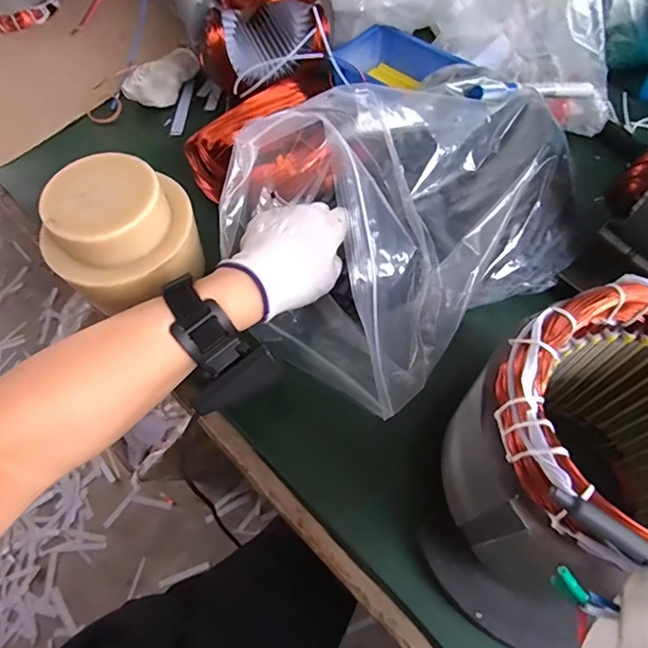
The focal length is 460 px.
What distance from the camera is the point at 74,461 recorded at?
29.0 cm

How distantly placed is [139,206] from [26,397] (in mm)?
146

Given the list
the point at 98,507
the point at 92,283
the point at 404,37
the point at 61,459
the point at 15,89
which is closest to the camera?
the point at 61,459

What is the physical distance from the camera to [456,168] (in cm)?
37.2

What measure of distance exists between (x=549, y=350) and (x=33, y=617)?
122.5 cm

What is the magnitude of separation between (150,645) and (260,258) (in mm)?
375

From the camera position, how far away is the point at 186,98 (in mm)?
598

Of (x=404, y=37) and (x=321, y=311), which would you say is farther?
(x=404, y=37)

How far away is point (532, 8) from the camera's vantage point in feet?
1.618

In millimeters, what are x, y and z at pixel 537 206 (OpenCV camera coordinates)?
(172, -94, 372)

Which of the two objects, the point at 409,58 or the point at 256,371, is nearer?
the point at 256,371

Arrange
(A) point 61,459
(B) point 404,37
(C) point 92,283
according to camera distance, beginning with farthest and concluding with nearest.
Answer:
(B) point 404,37, (C) point 92,283, (A) point 61,459

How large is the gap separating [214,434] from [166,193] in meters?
0.198

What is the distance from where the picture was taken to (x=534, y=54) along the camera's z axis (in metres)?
0.502

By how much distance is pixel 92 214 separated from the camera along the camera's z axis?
0.330 m

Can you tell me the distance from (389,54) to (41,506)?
3.911 feet

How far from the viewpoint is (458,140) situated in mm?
373

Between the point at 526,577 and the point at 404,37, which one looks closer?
the point at 526,577

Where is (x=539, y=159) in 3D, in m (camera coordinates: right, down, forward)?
(0.170, -0.130, 0.365)

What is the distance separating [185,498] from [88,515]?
230mm

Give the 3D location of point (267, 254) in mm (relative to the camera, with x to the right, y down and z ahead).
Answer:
(-41, -51, 339)

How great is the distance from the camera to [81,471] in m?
1.127

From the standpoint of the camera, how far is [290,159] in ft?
1.557
